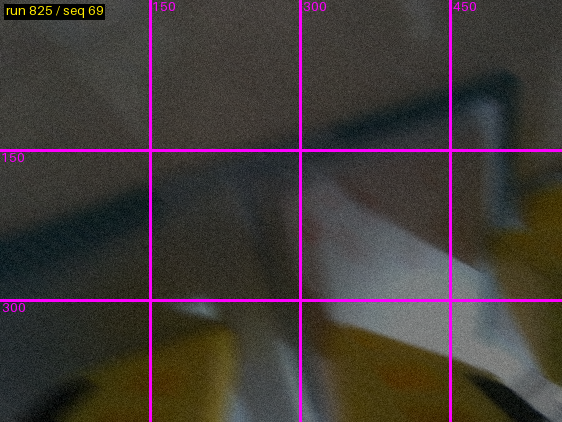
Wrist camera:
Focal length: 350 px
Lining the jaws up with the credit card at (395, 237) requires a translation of 3 cm right and 2 cm up.
